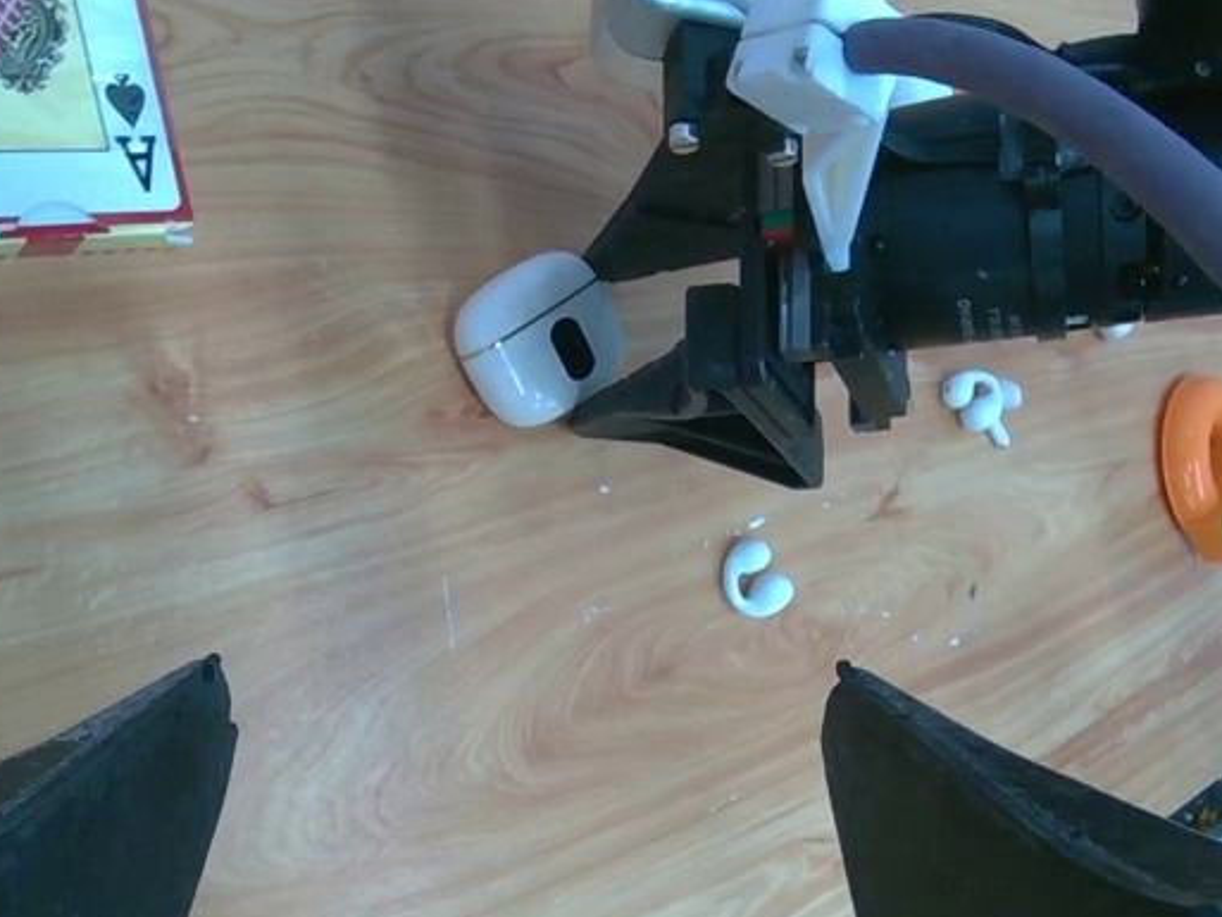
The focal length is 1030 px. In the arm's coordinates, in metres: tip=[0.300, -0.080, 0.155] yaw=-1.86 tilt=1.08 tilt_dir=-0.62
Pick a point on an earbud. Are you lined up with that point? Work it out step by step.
Earbud: at (772, 589)
Where the gripper would land if it went straight down: (235, 666)
Error right in the picture ≈ 0.187 m
Error up in the picture ≈ 0.030 m
Picture right, in the arm's axes = (cos(yaw), sin(yaw)) = (cos(-1.86), sin(-1.86)) = (-0.285, -0.958)
Picture up, in the arm's axes = (-sin(yaw), cos(yaw)) = (0.958, -0.285)
Move = error right × picture right + error up × picture up = 0.187 × (-0.285, -0.958) + 0.030 × (0.958, -0.285) = (-0.025, -0.188) m
New position = tip + move = (0.300, -0.080) + (-0.025, -0.188) = (0.275, -0.268) m
Length of the move = √((-0.025)² + (-0.188)²) = 0.190 m
Lined up (within 0.02 m)? 0.190 ≥ 0.02, so no
